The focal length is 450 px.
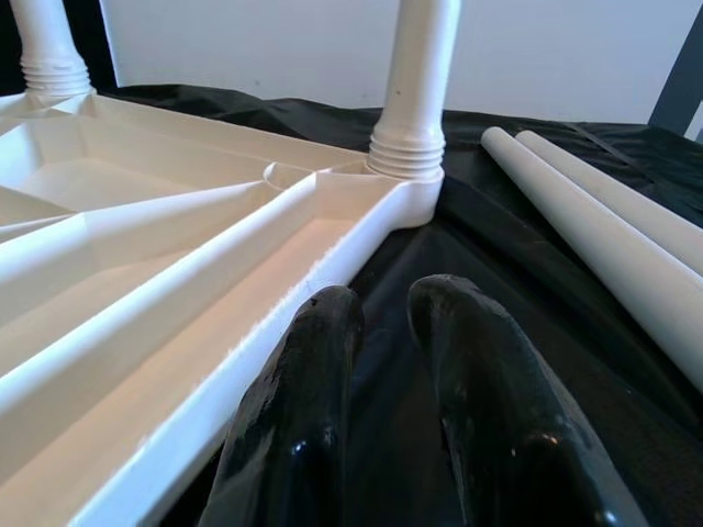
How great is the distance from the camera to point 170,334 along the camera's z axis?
16.0cm

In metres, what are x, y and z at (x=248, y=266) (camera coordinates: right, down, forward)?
(-0.046, 0.004, 0.197)

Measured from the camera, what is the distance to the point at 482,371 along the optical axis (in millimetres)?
66

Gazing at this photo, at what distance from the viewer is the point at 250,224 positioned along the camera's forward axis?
0.641ft

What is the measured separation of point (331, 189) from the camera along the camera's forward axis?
0.255 m

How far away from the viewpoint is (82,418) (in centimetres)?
13.1

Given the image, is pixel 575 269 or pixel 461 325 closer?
pixel 461 325

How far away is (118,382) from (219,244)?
0.061 metres

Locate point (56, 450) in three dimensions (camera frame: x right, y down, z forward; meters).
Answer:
(-0.083, 0.054, 0.124)

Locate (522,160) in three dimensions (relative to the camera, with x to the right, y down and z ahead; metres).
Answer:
(0.127, -0.073, 0.334)

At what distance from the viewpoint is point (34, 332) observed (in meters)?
0.161

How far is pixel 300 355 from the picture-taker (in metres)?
0.068

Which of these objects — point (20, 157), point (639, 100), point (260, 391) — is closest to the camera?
point (260, 391)

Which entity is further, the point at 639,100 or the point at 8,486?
the point at 639,100

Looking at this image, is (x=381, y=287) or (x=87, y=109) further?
(x=87, y=109)

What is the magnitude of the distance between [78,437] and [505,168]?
33.0 centimetres

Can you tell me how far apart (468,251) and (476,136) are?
25.2 cm

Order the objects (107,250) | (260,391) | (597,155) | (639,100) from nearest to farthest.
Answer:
(260,391)
(107,250)
(597,155)
(639,100)

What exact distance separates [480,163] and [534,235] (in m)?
0.158

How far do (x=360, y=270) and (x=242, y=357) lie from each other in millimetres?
102

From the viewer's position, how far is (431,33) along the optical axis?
23.5cm

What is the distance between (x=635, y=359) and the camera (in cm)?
18.0

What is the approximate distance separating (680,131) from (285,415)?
0.812m
